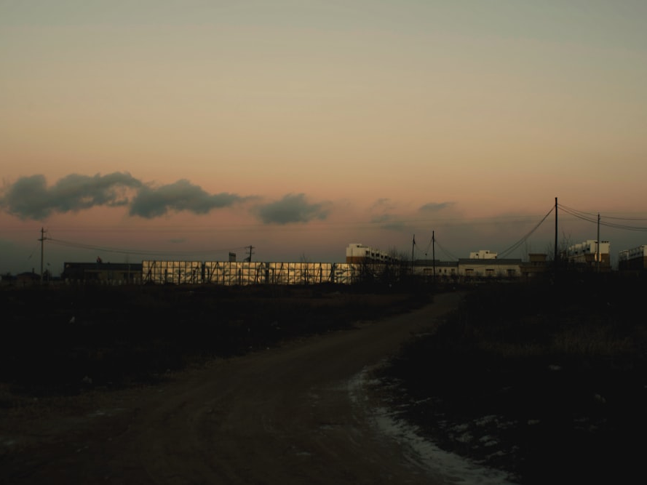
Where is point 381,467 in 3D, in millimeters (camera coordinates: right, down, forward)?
(757, 2933, 7490)

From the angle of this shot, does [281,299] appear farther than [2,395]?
Yes

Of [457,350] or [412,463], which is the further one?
[457,350]

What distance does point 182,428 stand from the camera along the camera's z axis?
9503mm

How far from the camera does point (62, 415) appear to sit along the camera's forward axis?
1038 cm

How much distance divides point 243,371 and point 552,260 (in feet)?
163

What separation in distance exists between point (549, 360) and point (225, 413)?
6677mm

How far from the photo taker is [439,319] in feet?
109

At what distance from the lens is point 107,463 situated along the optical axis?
7.47m

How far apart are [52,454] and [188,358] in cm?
1000

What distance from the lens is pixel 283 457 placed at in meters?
7.86

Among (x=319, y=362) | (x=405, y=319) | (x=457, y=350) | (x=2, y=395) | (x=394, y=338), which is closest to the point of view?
(x=2, y=395)

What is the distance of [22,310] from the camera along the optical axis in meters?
34.1

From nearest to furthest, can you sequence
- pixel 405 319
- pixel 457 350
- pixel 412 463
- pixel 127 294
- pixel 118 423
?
pixel 412 463 → pixel 118 423 → pixel 457 350 → pixel 405 319 → pixel 127 294

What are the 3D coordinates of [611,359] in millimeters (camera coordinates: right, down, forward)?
(5907, 2405, 11808)

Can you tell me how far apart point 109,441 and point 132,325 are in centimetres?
1724

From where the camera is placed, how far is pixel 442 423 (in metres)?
9.64

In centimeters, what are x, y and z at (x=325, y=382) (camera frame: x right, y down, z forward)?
(5, 348, 1427)

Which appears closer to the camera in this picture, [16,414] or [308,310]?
[16,414]

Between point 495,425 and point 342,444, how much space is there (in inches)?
93.8

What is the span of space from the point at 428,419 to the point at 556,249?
131 ft

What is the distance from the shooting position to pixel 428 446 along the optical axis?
8.56 m

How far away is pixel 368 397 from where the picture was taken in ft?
40.7
